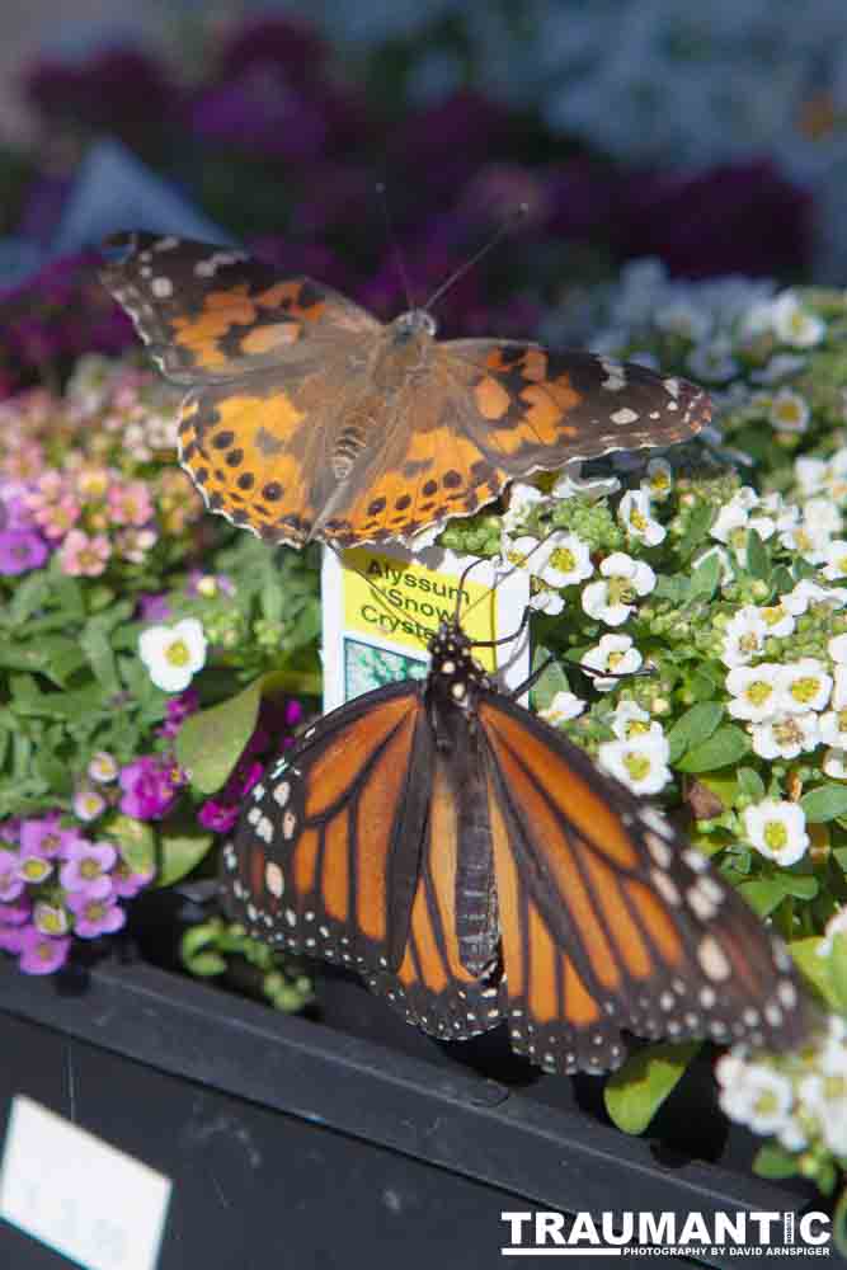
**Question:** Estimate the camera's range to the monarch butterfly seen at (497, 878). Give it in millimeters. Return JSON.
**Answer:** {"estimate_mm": 250}

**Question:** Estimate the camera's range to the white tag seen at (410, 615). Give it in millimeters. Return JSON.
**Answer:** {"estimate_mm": 275}

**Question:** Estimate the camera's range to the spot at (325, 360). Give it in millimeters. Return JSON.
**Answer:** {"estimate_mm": 296}

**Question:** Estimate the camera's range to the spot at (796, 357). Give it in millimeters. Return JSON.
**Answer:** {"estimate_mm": 343}

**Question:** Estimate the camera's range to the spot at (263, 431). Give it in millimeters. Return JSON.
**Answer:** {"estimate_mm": 287}

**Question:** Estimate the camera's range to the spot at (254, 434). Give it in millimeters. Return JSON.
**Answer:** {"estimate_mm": 287}

